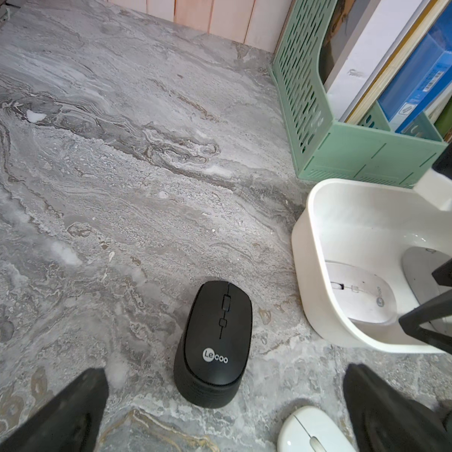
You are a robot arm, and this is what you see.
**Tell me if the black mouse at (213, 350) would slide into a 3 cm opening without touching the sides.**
no

